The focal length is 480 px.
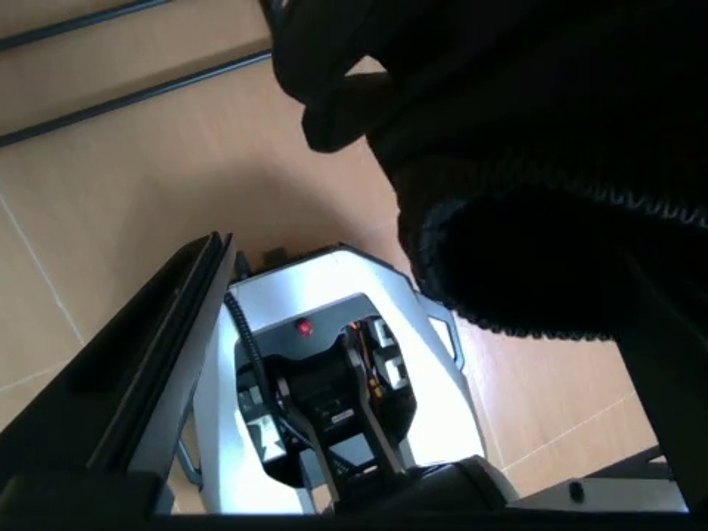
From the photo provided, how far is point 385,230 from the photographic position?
1231 mm

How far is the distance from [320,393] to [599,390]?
101.5cm

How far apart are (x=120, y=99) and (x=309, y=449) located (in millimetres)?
847

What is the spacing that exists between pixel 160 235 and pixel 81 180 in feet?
0.626

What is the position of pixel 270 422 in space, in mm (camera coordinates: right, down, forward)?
(-173, 325, 1008)

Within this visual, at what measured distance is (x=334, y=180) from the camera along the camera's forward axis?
1.186 meters

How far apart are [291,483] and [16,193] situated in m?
0.832

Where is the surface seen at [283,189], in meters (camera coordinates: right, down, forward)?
(-0.167, -0.182, 1.158)

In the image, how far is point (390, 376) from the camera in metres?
1.085

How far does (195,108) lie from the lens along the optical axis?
3.553ft

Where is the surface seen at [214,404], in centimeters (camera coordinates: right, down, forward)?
(-26.3, 26.2, 92.1)

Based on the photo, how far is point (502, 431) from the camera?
1.440 m

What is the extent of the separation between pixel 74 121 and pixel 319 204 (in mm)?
542

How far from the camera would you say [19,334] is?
106.1 centimetres

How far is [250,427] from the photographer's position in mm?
991

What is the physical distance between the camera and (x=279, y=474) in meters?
1.021

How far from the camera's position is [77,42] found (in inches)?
39.69

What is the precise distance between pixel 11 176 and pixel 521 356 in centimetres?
134.2
